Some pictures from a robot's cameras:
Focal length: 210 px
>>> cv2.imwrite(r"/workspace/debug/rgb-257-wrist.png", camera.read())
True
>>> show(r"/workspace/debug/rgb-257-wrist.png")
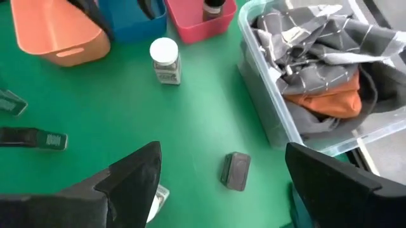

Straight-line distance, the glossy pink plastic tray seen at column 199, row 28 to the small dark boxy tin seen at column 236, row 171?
289 mm
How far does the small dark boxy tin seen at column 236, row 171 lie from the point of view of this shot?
322 mm
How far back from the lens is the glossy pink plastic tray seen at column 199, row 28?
420 mm
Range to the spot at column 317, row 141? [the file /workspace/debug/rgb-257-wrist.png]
303 mm
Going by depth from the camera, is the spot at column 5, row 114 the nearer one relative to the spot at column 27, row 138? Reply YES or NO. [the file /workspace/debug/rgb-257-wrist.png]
NO
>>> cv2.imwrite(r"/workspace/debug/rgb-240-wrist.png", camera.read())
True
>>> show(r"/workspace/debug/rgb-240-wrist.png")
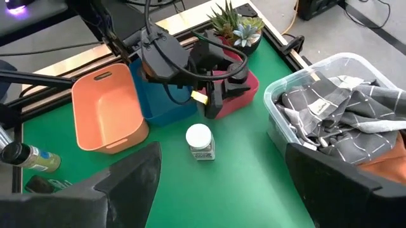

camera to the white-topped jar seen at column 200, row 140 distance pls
365 mm
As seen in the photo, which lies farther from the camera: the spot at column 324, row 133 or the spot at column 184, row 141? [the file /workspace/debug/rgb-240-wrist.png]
The spot at column 184, row 141
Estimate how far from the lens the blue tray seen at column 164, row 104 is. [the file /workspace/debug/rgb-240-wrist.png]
536 mm
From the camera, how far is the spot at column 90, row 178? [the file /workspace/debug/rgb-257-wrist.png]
65 mm
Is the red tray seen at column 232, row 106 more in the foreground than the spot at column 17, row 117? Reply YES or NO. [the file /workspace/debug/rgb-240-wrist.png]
YES
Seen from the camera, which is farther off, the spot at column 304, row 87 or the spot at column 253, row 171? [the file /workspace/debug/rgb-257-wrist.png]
The spot at column 253, row 171
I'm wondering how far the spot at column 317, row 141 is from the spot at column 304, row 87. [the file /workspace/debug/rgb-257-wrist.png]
83 mm
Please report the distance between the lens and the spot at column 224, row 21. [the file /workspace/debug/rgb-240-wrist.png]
507 mm
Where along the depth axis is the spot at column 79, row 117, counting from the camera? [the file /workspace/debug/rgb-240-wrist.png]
467 mm
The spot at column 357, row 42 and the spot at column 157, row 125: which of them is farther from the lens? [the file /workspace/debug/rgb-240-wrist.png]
The spot at column 357, row 42
